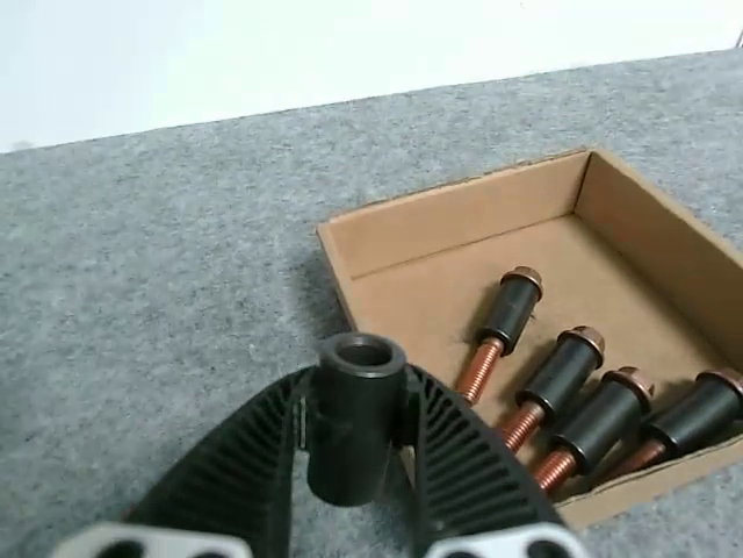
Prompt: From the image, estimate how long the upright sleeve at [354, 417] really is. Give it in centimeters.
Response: 4.0 centimeters.

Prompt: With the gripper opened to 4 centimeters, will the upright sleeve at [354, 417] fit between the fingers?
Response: yep

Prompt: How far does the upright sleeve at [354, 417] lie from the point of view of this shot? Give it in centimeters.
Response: About 11.2 centimeters.

